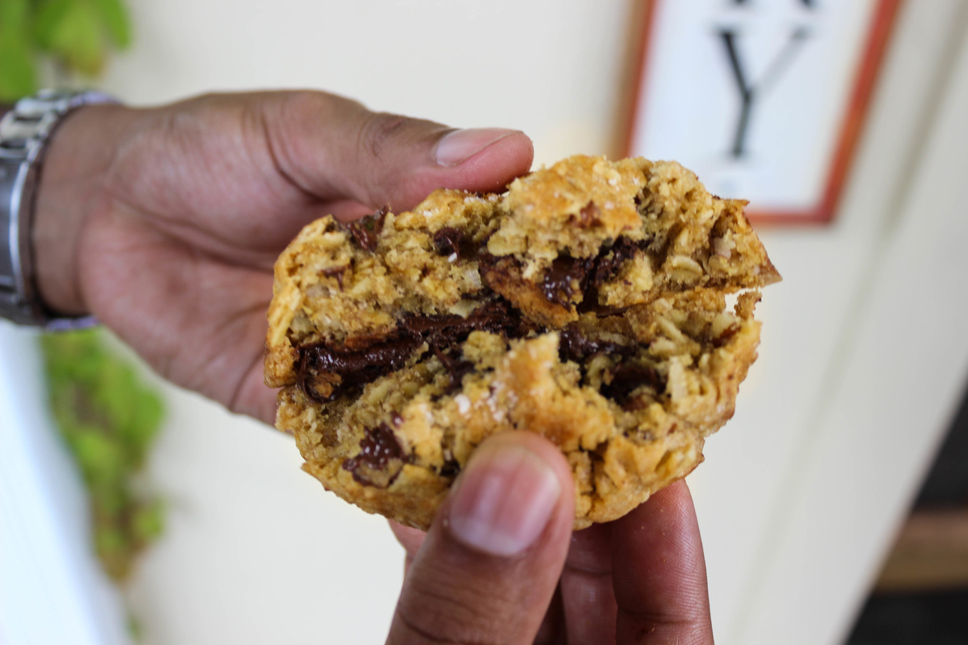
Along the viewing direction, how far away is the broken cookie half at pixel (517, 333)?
11.9 cm
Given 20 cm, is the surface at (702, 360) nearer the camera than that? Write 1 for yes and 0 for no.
1
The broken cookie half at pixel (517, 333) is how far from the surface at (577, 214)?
2.1 cm
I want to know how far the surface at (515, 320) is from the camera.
11.9 cm
